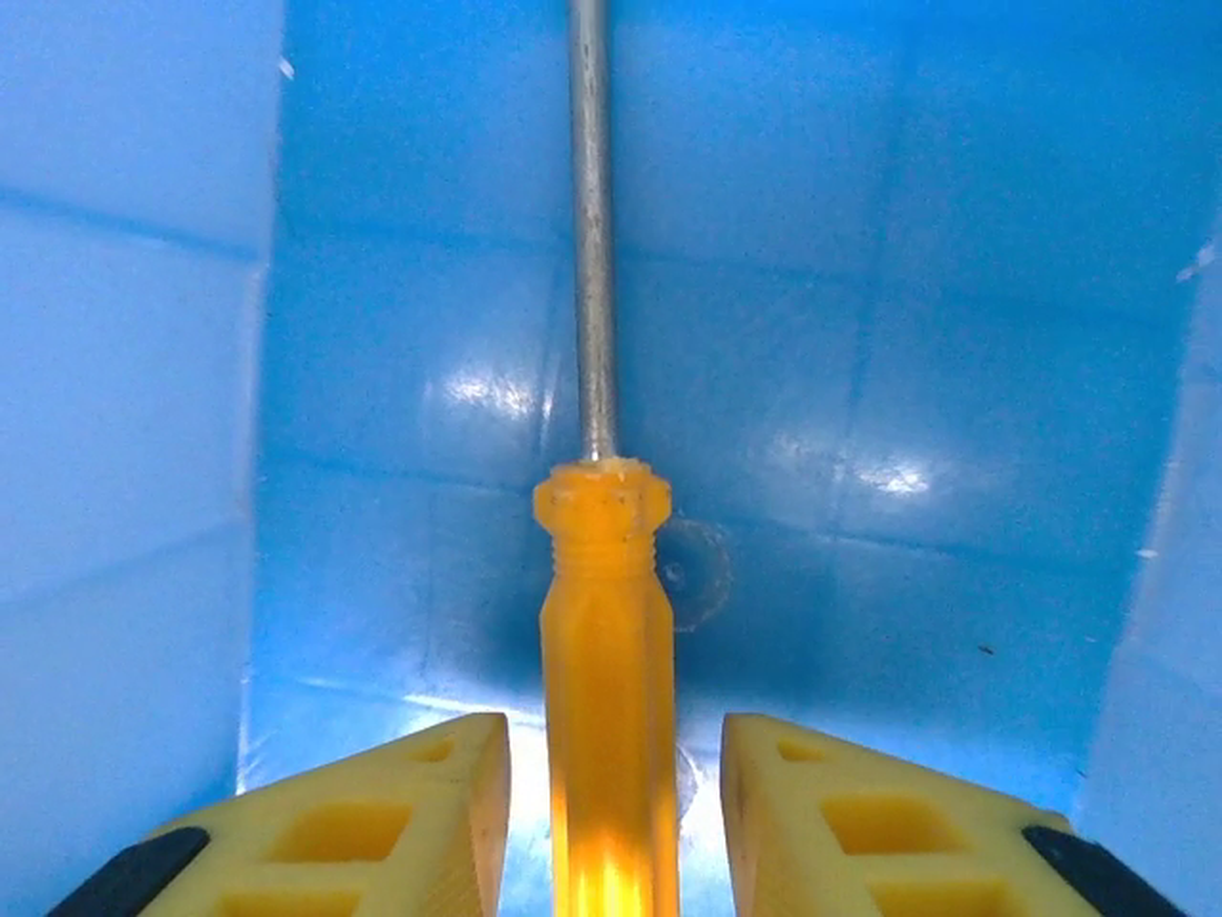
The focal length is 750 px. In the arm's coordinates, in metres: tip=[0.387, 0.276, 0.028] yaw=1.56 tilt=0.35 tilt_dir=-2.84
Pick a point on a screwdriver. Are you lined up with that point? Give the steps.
Screwdriver: at (610, 631)
Going straight down, the gripper lands at: (616, 750)
Gap right in the picture ≈ 0.000 m
Gap up in the picture ≈ 0.016 m
Picture right, in the arm's axes = (cos(yaw), sin(yaw)) = (cos(1.56), sin(1.56)) = (0.011, 1.000)
Picture up, in the arm's axes = (-sin(yaw), cos(yaw)) = (-1.000, 0.011)
Move = gap right × picture right + gap up × picture up = 0.000 × (0.011, 1.000) + 0.016 × (-1.000, 0.011) = (-0.016, 0.000) m
New position = tip + move = (0.387, 0.276) + (-0.016, 0.000) = (0.371, 0.276) m
Length of the move = √((-0.016)² + 0.000²) = 0.016 m
Lined up (within 0.02 m)? 0.016 < 0.02, so yes
